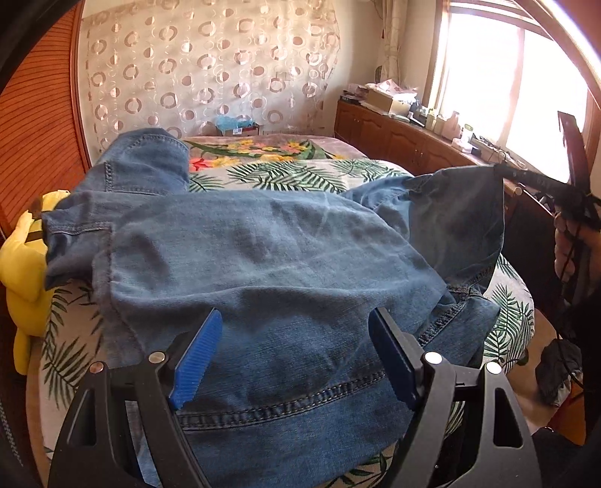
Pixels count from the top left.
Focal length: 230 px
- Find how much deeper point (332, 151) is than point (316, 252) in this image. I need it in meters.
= 1.041
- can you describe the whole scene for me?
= a blue denim garment is spread out over a bed with leafy patterned bedding, with dark gripper jaws in the foreground and a hand holding a black device on the right. behind it are a wooden cabinet with clutter on top, a bright window and a curtain with circles on it. a yellow plush-looking thing sits at the left edge.
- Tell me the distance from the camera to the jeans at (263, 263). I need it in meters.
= 0.165
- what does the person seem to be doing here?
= handling or folding a denim garment
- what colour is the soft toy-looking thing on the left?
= it's mostly yellow.
